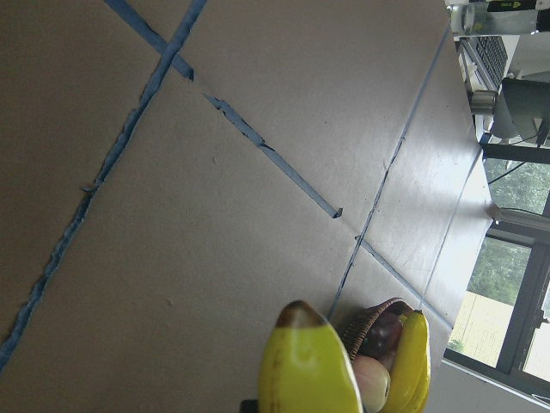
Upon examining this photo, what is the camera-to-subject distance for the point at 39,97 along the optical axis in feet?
0.748

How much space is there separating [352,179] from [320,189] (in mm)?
76

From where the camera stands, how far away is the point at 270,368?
164 millimetres

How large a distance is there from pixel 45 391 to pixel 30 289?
0.077 metres

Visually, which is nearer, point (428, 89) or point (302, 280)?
point (302, 280)

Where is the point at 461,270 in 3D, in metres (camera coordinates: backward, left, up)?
(-1.129, -0.527, -0.175)

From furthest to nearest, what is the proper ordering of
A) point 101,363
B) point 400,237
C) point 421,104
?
point 400,237, point 421,104, point 101,363

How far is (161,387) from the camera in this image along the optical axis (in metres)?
0.349

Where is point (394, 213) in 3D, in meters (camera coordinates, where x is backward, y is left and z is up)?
(-0.666, -0.199, -0.008)

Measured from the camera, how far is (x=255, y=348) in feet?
1.458

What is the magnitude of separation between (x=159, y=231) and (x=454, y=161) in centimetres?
72.6

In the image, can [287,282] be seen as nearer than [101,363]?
No

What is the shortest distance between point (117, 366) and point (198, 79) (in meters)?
0.230

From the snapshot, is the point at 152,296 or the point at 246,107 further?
the point at 246,107

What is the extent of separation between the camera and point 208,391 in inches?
15.67

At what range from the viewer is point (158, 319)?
33.0 cm

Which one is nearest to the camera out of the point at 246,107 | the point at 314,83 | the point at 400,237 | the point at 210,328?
the point at 246,107

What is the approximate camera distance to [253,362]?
0.449 meters

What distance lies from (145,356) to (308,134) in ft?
0.881

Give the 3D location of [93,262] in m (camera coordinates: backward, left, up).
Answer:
(-0.276, 0.126, -0.037)

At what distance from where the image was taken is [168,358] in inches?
13.67

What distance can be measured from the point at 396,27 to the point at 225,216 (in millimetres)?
361

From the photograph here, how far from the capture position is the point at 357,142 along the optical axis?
1.694ft
